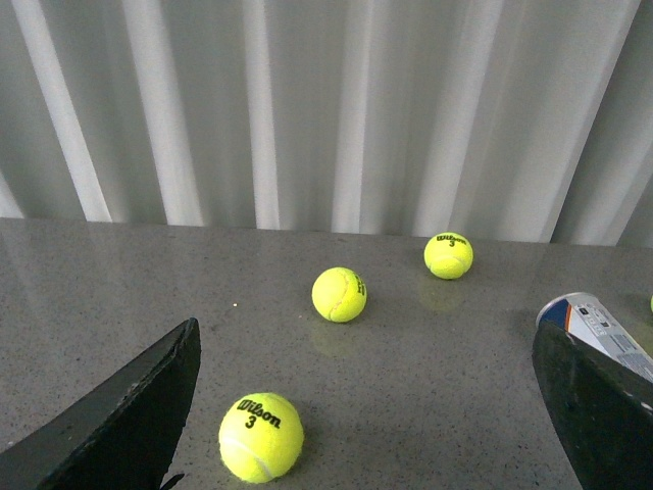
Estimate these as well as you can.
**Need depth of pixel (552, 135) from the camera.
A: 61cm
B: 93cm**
A: 61cm

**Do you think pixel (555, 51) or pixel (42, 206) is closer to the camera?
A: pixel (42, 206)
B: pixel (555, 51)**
B: pixel (555, 51)

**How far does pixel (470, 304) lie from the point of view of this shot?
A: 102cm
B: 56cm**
B: 56cm

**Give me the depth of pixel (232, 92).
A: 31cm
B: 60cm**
B: 60cm

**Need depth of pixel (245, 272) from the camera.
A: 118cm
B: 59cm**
B: 59cm

